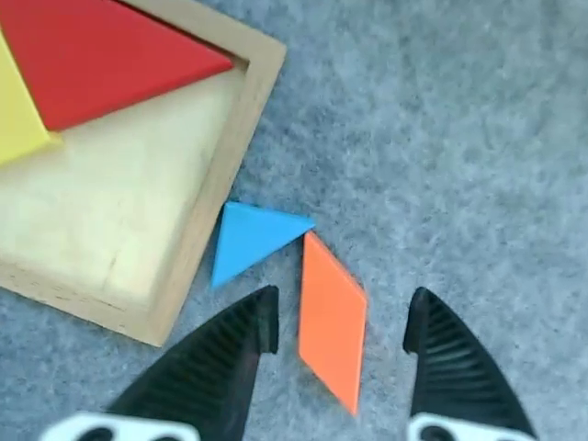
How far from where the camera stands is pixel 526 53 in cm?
15.2

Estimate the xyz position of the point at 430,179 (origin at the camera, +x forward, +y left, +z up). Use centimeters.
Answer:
(15.8, -4.8, 1.6)

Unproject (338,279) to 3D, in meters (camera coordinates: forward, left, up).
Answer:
(0.153, -0.013, -0.022)

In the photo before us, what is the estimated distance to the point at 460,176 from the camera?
158 millimetres

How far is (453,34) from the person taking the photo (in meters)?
0.150

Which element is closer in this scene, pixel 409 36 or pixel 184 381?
pixel 184 381

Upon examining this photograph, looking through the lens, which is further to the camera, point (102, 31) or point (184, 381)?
point (102, 31)

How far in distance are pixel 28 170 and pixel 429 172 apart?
5.84 inches

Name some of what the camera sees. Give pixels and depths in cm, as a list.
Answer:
- light blue triangle (247, 240): 15.2 cm
- red triangle (102, 54): 14.0 cm

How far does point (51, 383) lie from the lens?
0.167 metres

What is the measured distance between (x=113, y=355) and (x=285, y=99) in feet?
0.398

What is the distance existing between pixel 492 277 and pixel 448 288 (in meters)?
0.018

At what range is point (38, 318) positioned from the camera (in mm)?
163

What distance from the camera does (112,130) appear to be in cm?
15.0

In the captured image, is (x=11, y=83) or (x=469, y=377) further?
(x=11, y=83)

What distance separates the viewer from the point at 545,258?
0.539 feet

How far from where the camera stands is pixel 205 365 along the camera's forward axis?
3.59 inches

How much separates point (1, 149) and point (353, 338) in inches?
5.55
